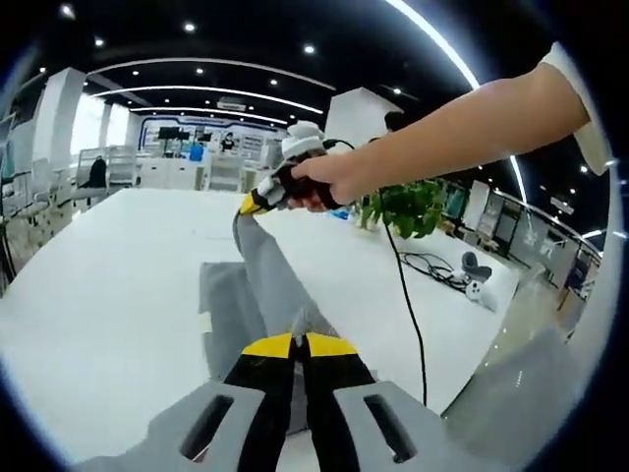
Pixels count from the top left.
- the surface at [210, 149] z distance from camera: 2.78 metres
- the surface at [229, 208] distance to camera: 0.80 metres
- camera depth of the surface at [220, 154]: 2.39 metres
